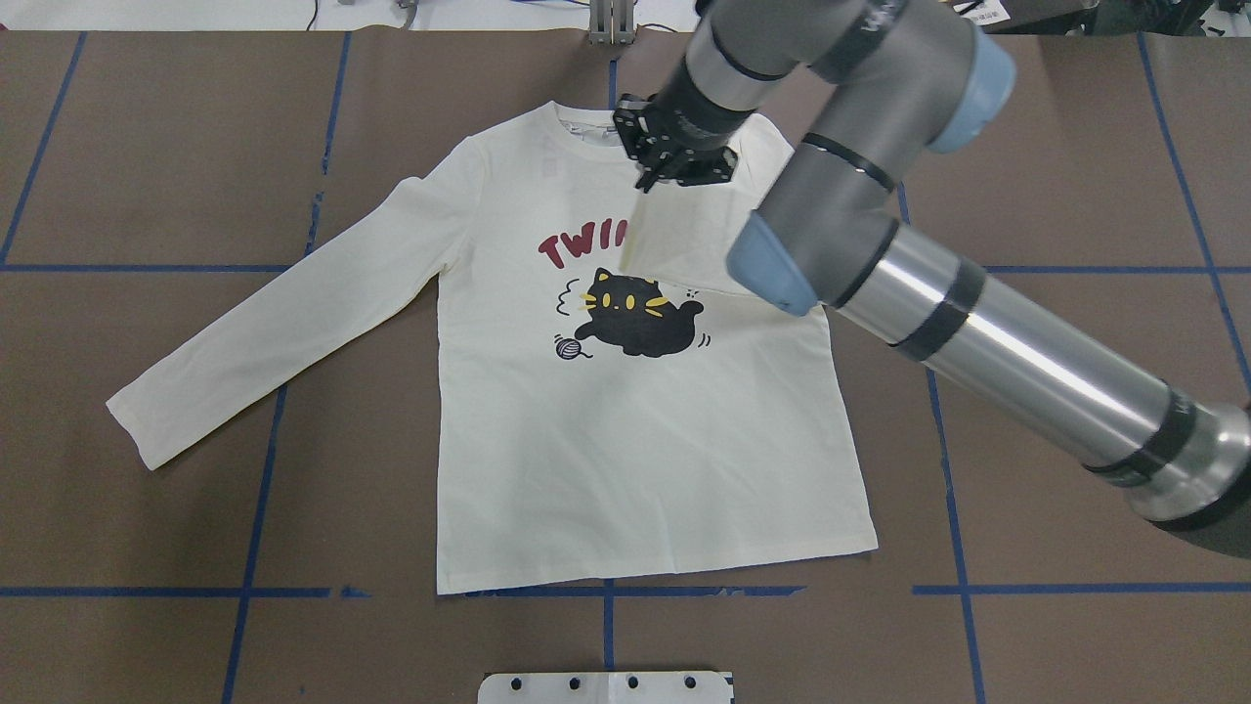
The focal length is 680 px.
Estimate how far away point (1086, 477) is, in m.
0.813
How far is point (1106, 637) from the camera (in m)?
0.749
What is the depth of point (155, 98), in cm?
98.3
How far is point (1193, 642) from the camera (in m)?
0.753
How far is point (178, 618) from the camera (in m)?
0.739
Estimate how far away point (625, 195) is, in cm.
93.7
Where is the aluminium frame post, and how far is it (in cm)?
(610, 22), 99.1 cm
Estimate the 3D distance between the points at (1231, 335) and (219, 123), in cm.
139.7
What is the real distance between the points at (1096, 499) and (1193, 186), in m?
0.494
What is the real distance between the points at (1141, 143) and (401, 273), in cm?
105.5
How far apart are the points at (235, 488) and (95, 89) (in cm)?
65.5
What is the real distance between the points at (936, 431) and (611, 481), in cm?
39.7
